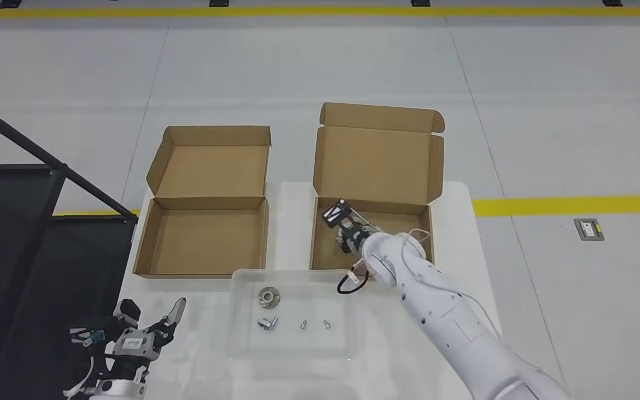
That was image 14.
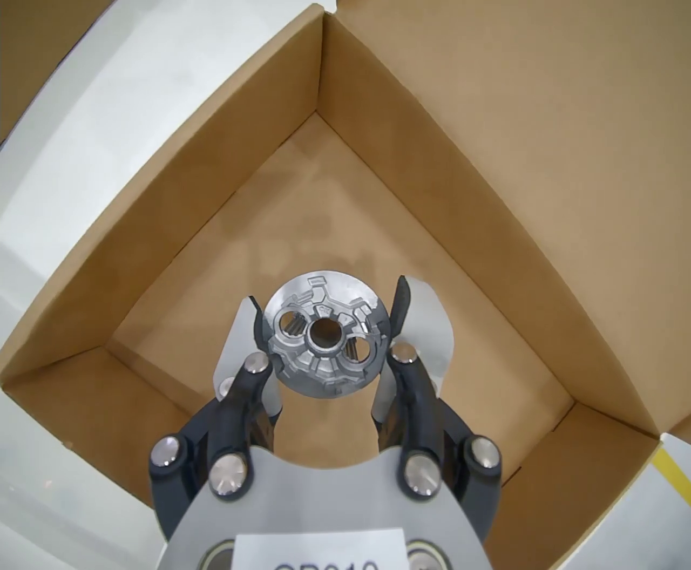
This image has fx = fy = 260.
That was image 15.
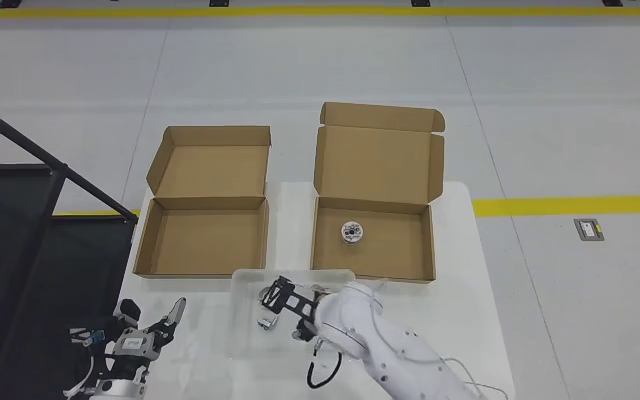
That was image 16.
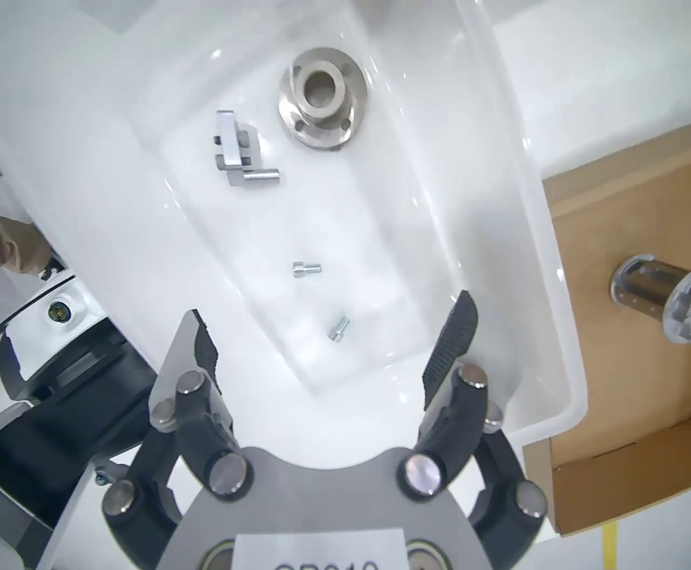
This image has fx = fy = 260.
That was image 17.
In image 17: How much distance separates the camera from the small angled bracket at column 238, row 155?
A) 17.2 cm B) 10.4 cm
A)
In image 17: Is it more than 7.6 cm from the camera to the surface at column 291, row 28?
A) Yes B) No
A)
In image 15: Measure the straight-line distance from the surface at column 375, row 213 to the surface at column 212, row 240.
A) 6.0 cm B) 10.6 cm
B)
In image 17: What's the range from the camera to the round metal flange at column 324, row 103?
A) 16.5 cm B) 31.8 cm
A)
